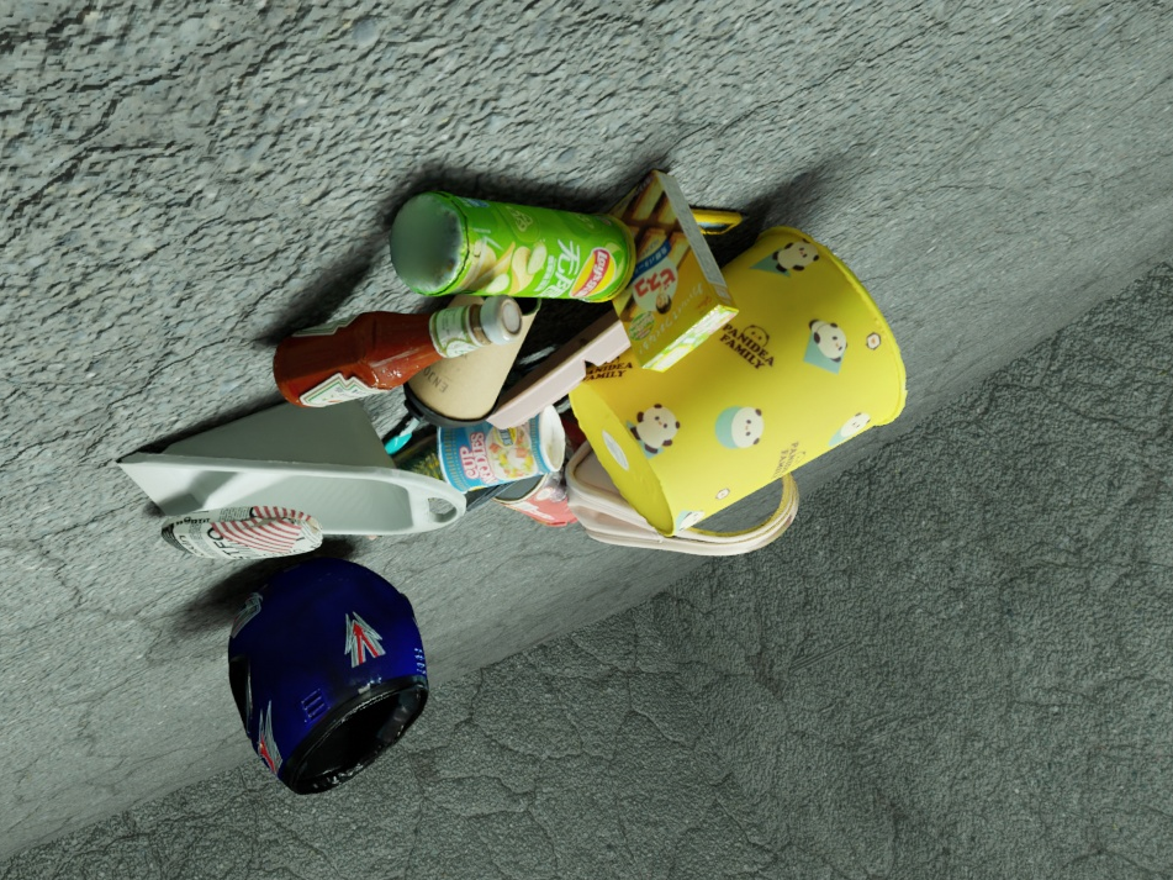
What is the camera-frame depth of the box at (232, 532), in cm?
104.9
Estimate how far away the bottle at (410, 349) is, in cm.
82.7
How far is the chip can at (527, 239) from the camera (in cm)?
84.3
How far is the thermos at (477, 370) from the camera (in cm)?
95.8
